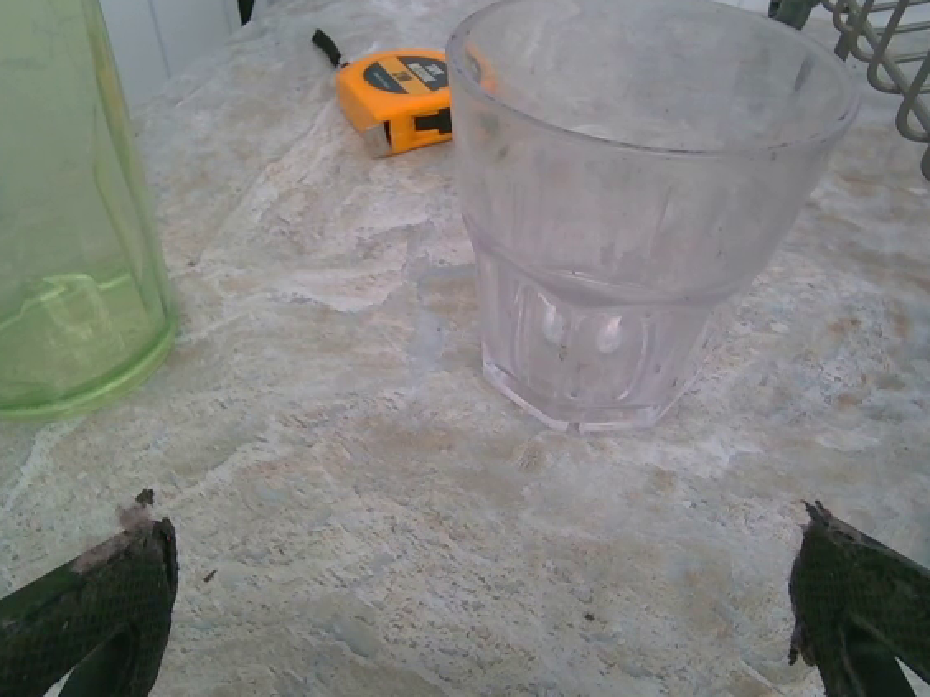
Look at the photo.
What is the lateral distance, with direction, from the gripper tips to the green cup @ (x=42, y=183) (millimeters)? No need to be exact.
=> left 99
Estimate the left/right move needed to align the gripper with the lilac-tinted cup @ (x=643, y=200). (Unit: millimeters) No need to be exact.
=> right 28
Distance the end effector must still advance to come level with the lilac-tinted cup @ (x=643, y=200) (millimeters)? No need to be exact. Number only.
=> 43
gripper to the orange tape measure @ (x=396, y=93): go left or go right?
=> left
How far forward along the gripper's pointing direction does the green cup @ (x=42, y=183) sit relative to the gripper's fingertips (millimeters)? No need to be exact. Number only.
=> 73
What's the forward offset of the orange tape measure @ (x=396, y=93) from the fingertips along the tool axis (millimeters)? No need to be exact. Number only.
=> 219
